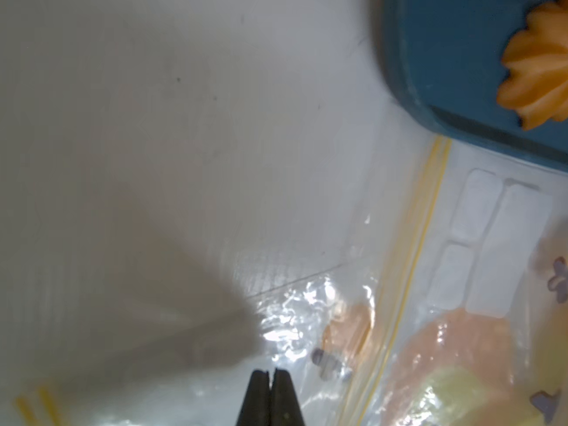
how much further back is the point at (188,349) compared to the point at (115,131) -> Close to 2.1 centimeters.
quick check: the point at (276,285) or the point at (120,85) closer to cam? -> It's the point at (120,85).
quick q: the point at (200,147) under 4 centimeters from the cam? True or false? -> False
What's farther from the viewpoint: the point at (377,354) or the point at (117,127)? -> The point at (377,354) lies farther out.
